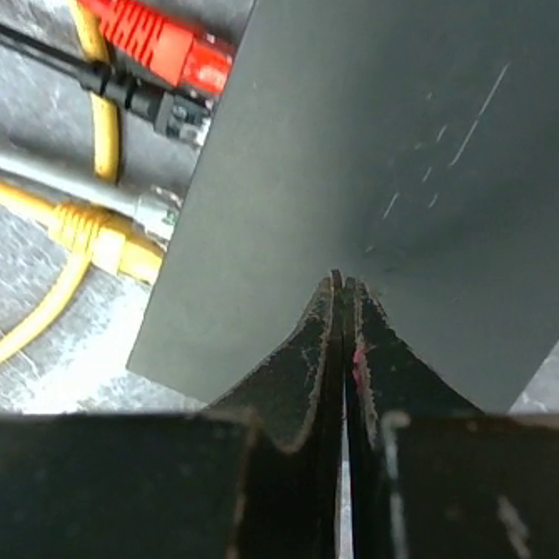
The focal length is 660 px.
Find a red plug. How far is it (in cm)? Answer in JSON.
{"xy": [181, 54], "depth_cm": 15.3}
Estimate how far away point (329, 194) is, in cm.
15.6
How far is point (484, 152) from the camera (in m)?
0.150
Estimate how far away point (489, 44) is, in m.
0.141
